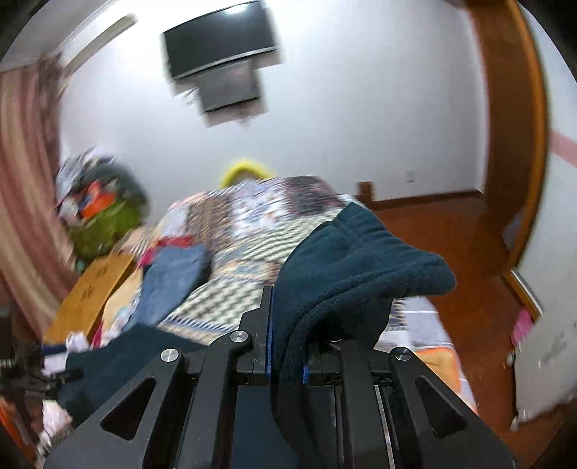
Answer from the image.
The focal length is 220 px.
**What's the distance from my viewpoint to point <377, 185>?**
around 1.61 m

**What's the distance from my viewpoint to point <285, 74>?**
around 1.17 m

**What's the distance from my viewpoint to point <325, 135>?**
around 1.41 m

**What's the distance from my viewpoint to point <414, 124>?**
around 1.31 m

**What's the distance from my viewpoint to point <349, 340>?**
around 0.08 m

